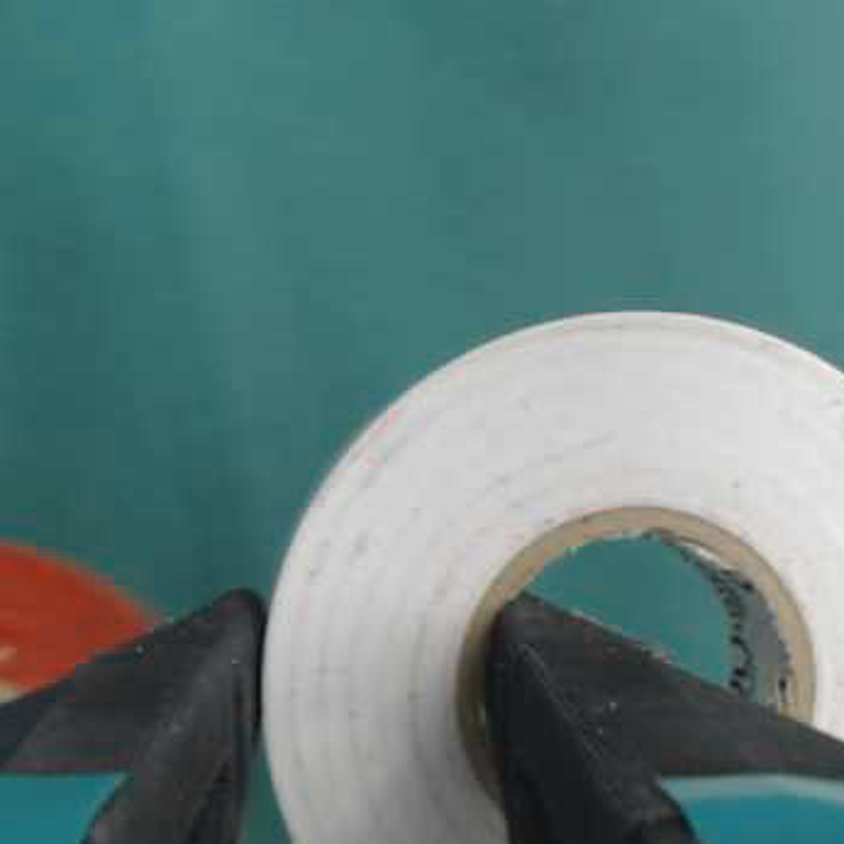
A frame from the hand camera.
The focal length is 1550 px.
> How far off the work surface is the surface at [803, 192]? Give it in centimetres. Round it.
Its height is 0 centimeters.
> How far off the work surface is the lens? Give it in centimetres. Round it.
It's 23 centimeters up.
